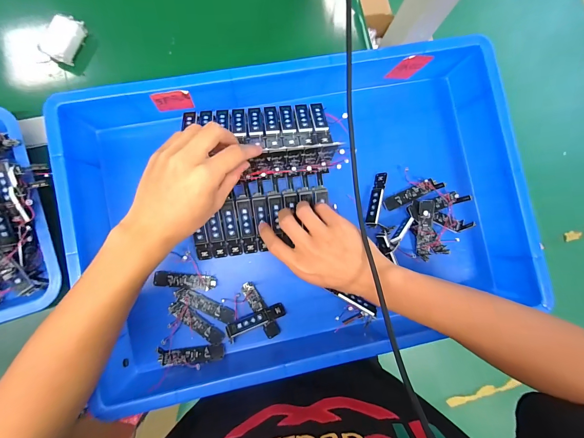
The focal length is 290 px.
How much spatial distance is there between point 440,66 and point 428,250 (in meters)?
0.273

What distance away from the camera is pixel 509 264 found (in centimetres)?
38.7

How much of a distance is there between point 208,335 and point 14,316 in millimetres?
233

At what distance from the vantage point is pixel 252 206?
37.1 centimetres

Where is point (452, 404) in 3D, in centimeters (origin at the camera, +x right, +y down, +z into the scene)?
(64.1, 74.1, 114.5)

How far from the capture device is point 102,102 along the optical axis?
382mm

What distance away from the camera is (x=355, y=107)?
0.403 m

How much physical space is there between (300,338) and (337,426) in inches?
4.93

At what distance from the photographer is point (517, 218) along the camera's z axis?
1.197 ft

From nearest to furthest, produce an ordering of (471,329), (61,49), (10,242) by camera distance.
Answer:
(471,329) < (10,242) < (61,49)

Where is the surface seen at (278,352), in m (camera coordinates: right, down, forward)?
(-0.018, 0.179, 0.384)

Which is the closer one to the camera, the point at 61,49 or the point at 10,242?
the point at 10,242

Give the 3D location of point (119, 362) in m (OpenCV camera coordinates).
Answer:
(-0.217, 0.181, 0.361)

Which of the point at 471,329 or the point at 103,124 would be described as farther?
the point at 103,124

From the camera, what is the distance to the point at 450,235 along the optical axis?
0.410m

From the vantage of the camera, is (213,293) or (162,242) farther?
(213,293)

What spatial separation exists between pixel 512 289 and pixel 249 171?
387mm

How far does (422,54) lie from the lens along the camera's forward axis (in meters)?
0.363

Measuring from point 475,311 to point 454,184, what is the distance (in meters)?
0.204

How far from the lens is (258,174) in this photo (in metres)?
0.386

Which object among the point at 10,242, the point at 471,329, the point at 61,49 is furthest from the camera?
the point at 61,49

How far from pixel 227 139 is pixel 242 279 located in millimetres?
193

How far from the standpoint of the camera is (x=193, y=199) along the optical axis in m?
0.251
